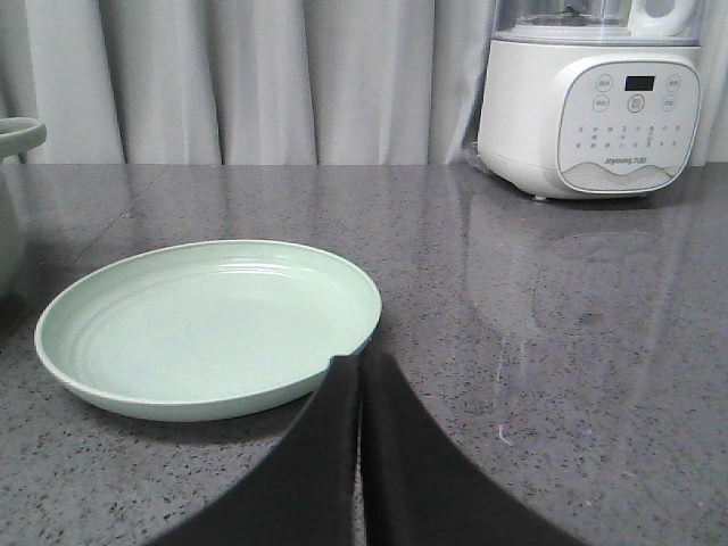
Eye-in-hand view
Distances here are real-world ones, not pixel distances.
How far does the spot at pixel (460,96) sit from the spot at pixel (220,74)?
approximately 31.6 cm

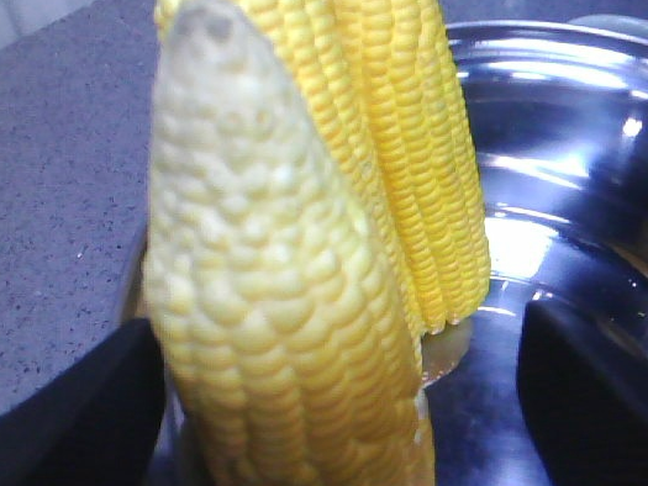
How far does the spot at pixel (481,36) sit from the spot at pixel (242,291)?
approximately 17.8 cm

